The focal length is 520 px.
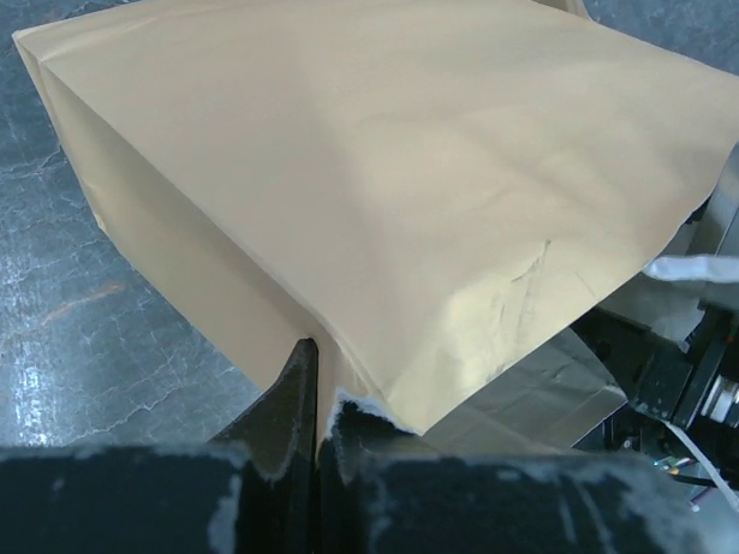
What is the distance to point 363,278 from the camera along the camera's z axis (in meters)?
0.13

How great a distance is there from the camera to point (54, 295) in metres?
0.32

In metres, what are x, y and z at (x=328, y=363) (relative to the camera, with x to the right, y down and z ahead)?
(-0.010, 0.020, 0.122)

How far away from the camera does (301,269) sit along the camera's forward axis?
0.13 metres

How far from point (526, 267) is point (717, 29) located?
65.1 cm

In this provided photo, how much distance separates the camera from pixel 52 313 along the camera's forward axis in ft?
1.03

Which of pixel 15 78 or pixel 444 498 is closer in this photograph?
pixel 444 498

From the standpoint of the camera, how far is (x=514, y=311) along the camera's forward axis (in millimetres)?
135

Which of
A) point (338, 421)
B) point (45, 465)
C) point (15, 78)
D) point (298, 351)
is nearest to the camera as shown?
point (45, 465)

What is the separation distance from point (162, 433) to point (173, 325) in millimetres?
77

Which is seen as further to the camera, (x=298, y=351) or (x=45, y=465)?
(x=298, y=351)

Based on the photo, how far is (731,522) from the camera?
666 millimetres

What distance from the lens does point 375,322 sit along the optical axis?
11.8 centimetres

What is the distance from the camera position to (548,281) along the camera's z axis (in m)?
0.14

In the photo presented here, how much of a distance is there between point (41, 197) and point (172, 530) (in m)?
0.35

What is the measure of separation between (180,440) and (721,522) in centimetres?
65.9

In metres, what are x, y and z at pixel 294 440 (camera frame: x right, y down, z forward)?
(-0.011, 0.025, 0.078)

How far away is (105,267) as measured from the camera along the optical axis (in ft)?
1.08

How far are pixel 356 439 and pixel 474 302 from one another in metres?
0.06

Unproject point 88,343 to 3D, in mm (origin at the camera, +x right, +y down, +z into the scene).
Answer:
(-185, 44, 326)

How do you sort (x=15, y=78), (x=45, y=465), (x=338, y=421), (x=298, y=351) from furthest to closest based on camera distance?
1. (x=15, y=78)
2. (x=298, y=351)
3. (x=338, y=421)
4. (x=45, y=465)

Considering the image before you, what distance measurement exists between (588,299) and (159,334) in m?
0.29

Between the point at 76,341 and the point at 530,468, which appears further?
the point at 76,341
